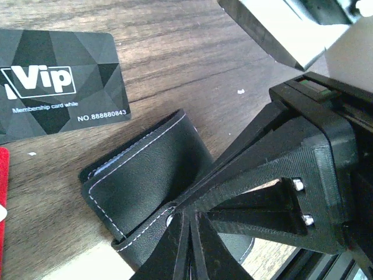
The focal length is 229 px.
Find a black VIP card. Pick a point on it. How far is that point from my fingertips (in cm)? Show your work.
Where the fingertips would meet: pixel (190, 225), depth ~ 9.5 cm
Black VIP card: pixel (55, 87), depth ~ 11.8 cm
Ahead = object depth - fingertip depth = 11.8 - 9.5 = 2.3 cm
Right of the fingertips ~ -7.0 cm
Down from the fingertips ~ -6.3 cm
Distance = sqrt(ahead**2 + right**2 + down**2) = sqrt(2.3**2 + (-7.0)**2 + (-6.3)**2) = 9.7 cm
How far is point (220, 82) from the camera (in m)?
0.180
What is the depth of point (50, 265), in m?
0.112
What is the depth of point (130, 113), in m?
0.139
